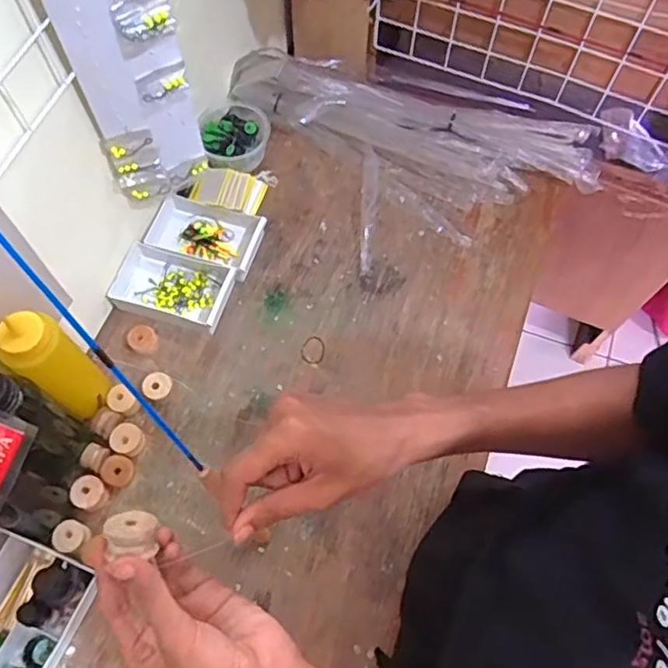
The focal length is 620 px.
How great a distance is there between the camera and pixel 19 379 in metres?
0.592

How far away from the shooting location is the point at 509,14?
834mm

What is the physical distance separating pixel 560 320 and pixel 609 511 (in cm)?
127.0

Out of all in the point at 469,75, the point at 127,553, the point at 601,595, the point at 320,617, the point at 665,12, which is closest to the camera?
the point at 601,595

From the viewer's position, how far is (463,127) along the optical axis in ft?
2.791

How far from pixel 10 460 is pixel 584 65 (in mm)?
855

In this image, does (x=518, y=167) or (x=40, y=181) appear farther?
(x=518, y=167)

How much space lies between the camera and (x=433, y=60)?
95.1 centimetres

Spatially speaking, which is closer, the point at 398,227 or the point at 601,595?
the point at 601,595

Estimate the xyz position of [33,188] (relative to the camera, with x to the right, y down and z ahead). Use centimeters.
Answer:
(-31.7, -15.3, 65.3)

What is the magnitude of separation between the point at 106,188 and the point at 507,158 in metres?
0.526

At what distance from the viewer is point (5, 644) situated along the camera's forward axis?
609 millimetres

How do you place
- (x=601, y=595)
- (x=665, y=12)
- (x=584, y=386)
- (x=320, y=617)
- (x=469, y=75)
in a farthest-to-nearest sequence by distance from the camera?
(x=469, y=75), (x=665, y=12), (x=320, y=617), (x=584, y=386), (x=601, y=595)

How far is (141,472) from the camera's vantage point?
0.698 meters

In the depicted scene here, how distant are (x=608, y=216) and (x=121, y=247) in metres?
0.798

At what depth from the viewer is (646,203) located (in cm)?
101.4

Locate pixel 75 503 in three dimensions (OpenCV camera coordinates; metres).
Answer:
(-0.277, 0.181, 0.662)

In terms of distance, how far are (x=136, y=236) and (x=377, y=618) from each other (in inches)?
20.38

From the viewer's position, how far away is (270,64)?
87.3cm

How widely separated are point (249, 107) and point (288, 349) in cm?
34.5

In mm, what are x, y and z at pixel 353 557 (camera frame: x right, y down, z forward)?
(21, 238, 661)

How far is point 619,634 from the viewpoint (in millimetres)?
300
